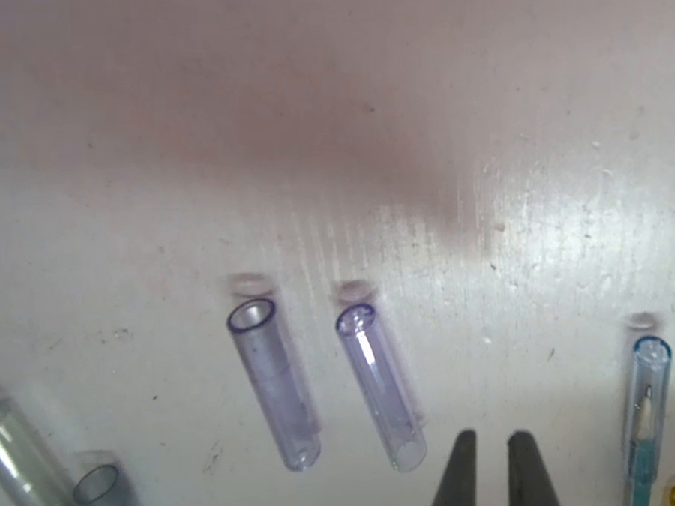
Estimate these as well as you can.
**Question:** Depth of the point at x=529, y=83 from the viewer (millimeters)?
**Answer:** ~91 mm

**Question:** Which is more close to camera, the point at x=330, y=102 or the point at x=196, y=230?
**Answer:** The point at x=330, y=102

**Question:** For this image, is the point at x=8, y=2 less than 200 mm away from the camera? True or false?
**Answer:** True

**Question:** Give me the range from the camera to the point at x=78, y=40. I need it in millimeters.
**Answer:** ~104 mm

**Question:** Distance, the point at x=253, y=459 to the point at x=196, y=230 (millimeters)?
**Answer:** ~70 mm

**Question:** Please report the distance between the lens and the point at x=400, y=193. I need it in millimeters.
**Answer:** ~109 mm

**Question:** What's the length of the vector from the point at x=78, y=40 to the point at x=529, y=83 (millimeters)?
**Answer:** ~82 mm

